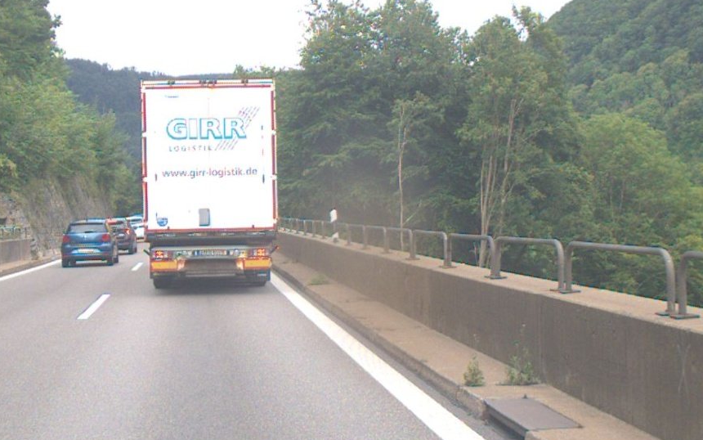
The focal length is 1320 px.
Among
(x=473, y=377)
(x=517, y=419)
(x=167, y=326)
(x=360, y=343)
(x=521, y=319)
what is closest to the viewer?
(x=517, y=419)

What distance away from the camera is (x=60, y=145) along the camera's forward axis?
65205 millimetres

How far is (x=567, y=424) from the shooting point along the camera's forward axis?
8.96 meters

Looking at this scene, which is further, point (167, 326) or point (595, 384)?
point (167, 326)

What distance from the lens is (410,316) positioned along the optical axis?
17697 mm

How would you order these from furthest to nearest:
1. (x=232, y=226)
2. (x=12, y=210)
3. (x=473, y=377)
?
(x=12, y=210) → (x=232, y=226) → (x=473, y=377)

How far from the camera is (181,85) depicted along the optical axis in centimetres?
2429

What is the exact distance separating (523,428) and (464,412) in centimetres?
116

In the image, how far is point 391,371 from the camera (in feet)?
42.7

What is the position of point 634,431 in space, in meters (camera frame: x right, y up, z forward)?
(1.79, -1.28, 8.62)

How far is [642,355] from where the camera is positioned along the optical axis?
882 centimetres

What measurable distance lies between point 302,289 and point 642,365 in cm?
1779

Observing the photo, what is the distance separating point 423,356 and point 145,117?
12.4 metres

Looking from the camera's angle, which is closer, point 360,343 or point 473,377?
point 473,377

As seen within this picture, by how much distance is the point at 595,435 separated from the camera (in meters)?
8.48

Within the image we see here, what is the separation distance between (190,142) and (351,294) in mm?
4437

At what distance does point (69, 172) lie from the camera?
75.4m

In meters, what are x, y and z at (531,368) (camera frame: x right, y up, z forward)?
(1.47, -1.16, 11.07)

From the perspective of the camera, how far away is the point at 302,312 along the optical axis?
67.5ft

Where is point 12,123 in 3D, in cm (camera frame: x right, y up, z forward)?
(-1535, 419, 5874)

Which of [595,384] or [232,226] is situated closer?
[595,384]

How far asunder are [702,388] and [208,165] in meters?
17.2

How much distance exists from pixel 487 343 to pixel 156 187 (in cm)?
1201
